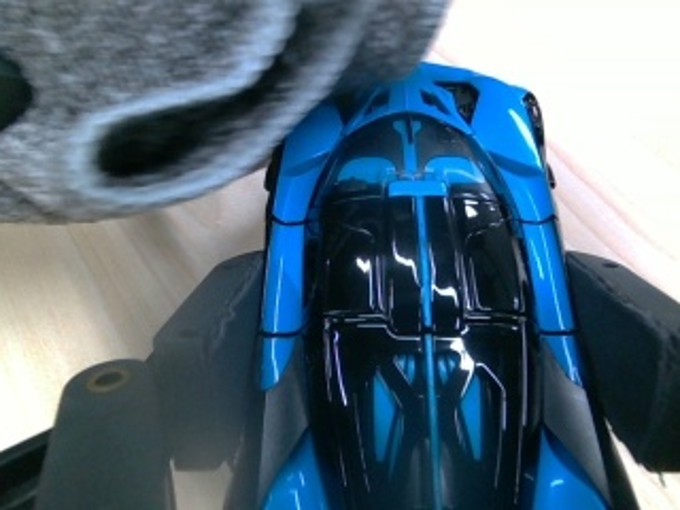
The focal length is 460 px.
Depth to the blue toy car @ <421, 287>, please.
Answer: Approximately 7.5 cm
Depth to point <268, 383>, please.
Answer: Approximately 7.7 cm
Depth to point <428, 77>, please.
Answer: Approximately 9.7 cm
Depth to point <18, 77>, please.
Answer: Approximately 9.9 cm
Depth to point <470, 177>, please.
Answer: Approximately 8.5 cm
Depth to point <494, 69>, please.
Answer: Approximately 21.1 cm
